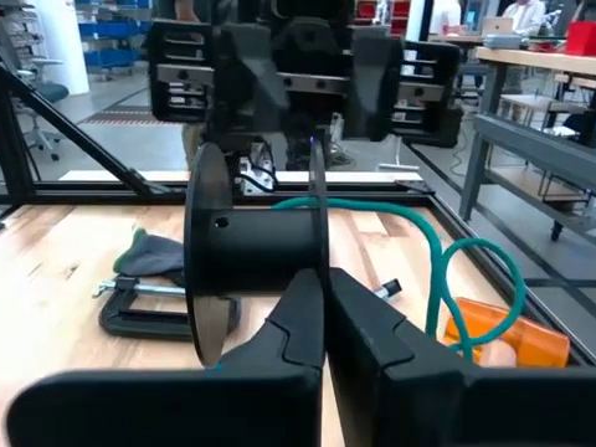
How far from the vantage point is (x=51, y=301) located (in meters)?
0.46

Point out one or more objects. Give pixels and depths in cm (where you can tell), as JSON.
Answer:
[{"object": "teal cord", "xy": [437, 263]}, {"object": "black spool", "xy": [250, 253], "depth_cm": 11.8}]

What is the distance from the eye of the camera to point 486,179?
80.83 inches

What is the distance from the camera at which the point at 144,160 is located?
122.19 inches

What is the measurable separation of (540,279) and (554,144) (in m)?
0.75

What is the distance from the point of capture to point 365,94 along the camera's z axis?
0.20 meters

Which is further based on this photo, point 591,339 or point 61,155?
point 61,155

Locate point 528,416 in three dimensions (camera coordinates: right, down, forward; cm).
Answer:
(2.0, 1.7, 3.6)

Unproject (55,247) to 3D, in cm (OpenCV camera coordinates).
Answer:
(-35.1, 3.5, 56.2)

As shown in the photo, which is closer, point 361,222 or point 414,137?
point 414,137

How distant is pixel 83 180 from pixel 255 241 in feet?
2.49

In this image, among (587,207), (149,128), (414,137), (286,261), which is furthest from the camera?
(149,128)

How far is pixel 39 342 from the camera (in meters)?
0.40

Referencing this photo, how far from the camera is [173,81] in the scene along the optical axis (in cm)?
23.1

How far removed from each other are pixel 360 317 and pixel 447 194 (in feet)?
9.82

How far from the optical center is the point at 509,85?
191.4cm

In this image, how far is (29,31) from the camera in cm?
448.5

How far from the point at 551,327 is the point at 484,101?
1.73 metres
